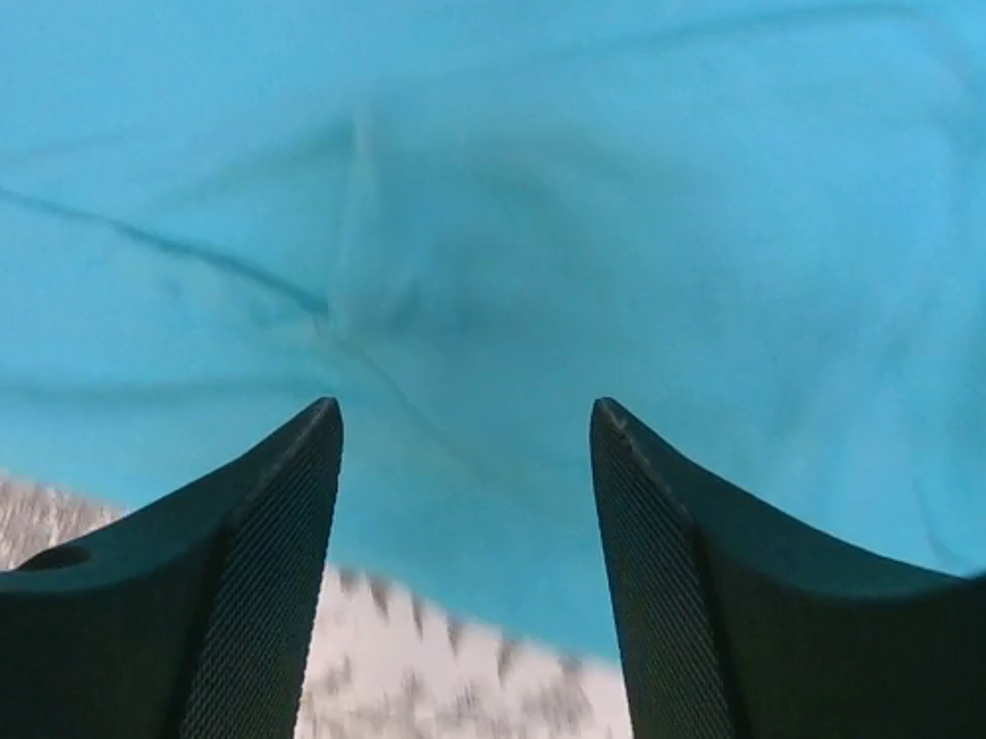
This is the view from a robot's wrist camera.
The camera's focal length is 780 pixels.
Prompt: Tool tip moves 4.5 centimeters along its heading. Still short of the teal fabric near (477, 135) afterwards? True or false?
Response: true

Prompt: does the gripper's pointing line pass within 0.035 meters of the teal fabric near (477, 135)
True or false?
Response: true

